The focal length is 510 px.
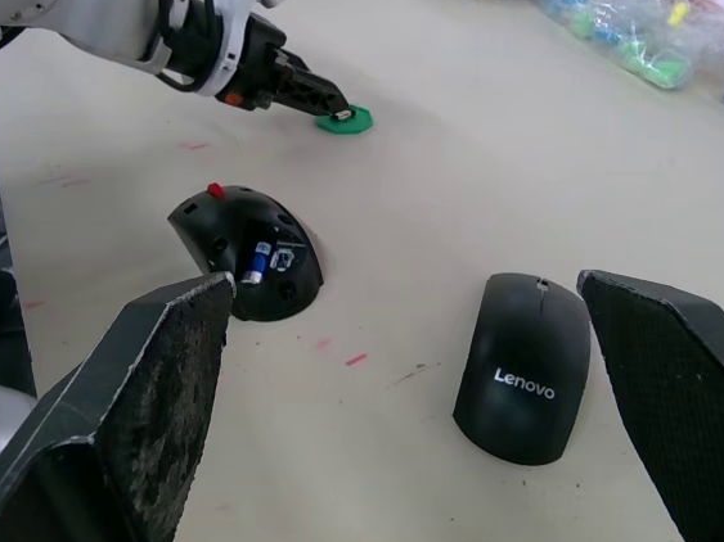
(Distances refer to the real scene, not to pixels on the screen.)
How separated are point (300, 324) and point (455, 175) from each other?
0.178 metres

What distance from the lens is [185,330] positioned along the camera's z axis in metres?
0.077

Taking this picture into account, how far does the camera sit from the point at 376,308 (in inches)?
10.85

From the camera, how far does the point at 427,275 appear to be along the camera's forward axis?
0.295m

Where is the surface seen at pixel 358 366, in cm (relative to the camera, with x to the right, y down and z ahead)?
(-0.2, 4.7, 24.8)

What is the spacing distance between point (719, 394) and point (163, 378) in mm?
74

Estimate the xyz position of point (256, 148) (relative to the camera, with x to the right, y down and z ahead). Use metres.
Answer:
(-0.081, -0.094, 0.381)

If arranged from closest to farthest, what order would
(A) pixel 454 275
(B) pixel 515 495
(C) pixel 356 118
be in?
1. (B) pixel 515 495
2. (A) pixel 454 275
3. (C) pixel 356 118

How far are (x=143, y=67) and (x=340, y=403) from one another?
0.232m

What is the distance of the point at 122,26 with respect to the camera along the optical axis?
0.275 metres

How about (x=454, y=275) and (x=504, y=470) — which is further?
(x=454, y=275)

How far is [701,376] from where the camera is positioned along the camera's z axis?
6.8 cm

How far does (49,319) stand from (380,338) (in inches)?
6.79

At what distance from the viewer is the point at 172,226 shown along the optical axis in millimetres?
303

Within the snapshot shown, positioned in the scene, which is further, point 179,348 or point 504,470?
point 504,470

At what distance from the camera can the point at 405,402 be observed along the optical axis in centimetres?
23.6

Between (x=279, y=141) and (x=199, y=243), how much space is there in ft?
0.481

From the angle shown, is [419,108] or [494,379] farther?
[419,108]

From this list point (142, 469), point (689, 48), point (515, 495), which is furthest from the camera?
point (689, 48)

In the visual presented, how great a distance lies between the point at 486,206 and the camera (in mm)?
346

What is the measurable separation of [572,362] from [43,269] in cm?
28.5

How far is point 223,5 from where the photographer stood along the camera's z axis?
0.299m

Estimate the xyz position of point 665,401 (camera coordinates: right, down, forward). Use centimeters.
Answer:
(4.6, 2.0, 7.6)
